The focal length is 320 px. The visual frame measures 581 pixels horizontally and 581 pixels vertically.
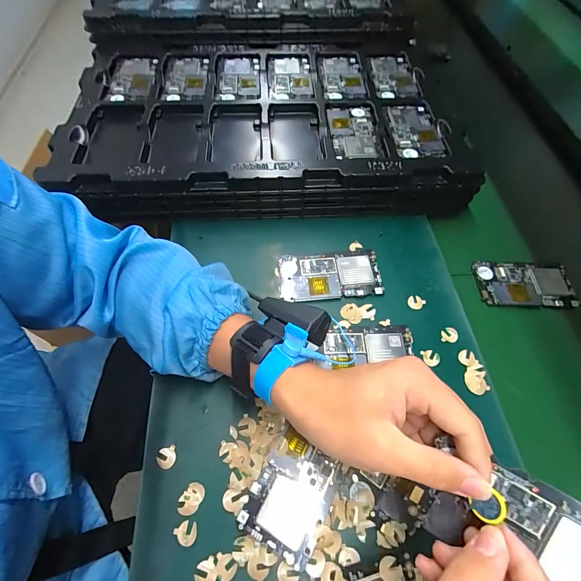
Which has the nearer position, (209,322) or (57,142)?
(209,322)

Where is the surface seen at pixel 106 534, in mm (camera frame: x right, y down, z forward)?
(-225, 299, 390)

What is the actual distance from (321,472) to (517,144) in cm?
94.7

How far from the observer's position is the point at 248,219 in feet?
1.47

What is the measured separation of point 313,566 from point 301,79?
625mm

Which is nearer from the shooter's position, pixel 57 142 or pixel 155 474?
pixel 155 474

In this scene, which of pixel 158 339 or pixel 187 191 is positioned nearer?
pixel 158 339

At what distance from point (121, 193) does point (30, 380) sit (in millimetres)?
232

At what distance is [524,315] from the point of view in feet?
1.29

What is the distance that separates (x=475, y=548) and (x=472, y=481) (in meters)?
0.03

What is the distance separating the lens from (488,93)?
756 millimetres

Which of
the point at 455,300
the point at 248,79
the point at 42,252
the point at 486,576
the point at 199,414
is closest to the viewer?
the point at 486,576

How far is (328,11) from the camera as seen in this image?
0.56 m

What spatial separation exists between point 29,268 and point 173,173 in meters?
0.19

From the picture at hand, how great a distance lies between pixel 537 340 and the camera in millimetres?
382

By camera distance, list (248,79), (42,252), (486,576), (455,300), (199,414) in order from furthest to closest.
(248,79)
(455,300)
(199,414)
(42,252)
(486,576)

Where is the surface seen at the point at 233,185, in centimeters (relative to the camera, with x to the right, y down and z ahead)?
(-7.2, -13.2, 40.3)

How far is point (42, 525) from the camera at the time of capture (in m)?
0.28

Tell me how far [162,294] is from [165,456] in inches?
5.93

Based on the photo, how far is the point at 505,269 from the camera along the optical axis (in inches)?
16.94

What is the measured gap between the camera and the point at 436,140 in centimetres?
43.7

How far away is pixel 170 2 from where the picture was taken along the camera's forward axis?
56.1 centimetres

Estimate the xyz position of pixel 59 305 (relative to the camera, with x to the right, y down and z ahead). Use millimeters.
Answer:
(-227, 14, 313)
